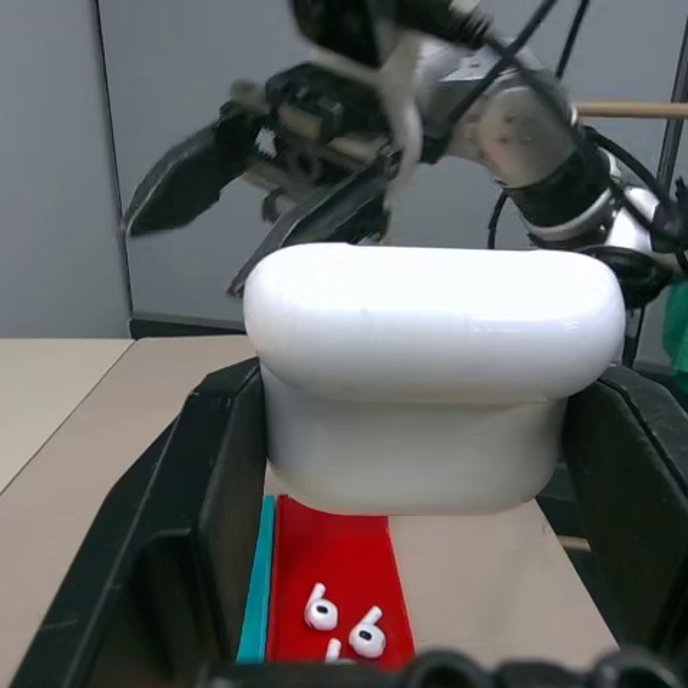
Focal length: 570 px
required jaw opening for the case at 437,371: 4.7 centimeters
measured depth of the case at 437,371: 7.5 centimeters
